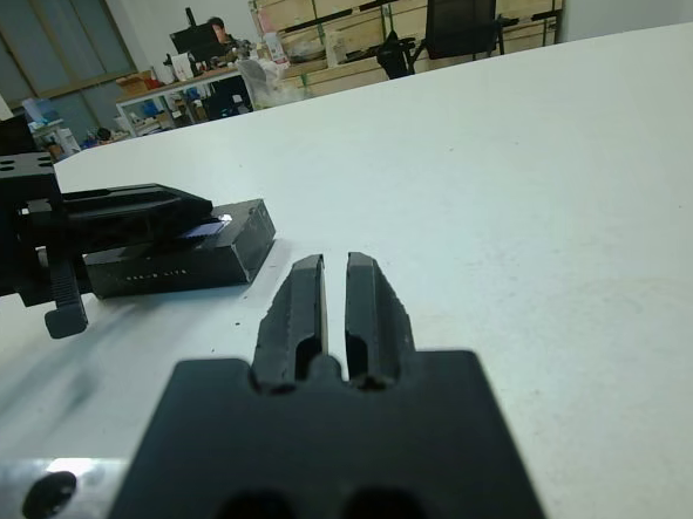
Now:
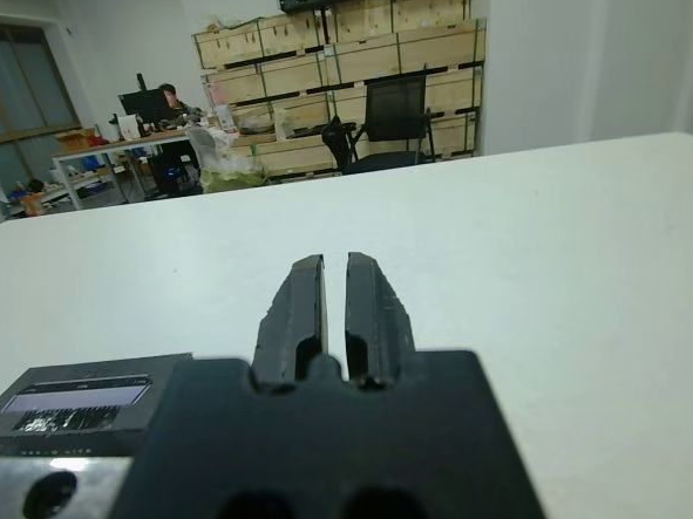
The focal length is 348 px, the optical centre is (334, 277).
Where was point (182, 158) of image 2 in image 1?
[234, 99]
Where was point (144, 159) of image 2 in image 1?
[199, 102]
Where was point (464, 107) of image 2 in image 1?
[543, 11]
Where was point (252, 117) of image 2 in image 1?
[302, 43]
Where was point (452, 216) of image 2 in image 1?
[527, 93]
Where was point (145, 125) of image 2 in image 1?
[198, 64]
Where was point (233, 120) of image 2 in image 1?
[283, 48]
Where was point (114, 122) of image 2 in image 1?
[168, 63]
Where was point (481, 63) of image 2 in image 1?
out of view
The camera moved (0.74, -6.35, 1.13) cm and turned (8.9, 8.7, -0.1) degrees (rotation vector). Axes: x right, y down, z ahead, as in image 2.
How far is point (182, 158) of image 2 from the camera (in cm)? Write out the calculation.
Match in image 1: (234, 99)
Lens distortion: small
Without the rotation = (234, 99) rotated by (-8.9, -8.7, 0.1) degrees = (183, 155)
Parallax in y = 155 - 158 = -3 px, too small to triangulate
Depth ~ 361.3 cm
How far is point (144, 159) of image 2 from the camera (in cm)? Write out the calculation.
Match in image 1: (199, 102)
Lens distortion: small
Without the rotation = (199, 102) rotated by (-8.9, -8.7, 0.1) degrees = (146, 155)
Parallax in y = 155 - 159 = -4 px, too small to triangulate
Depth ~ 375.9 cm
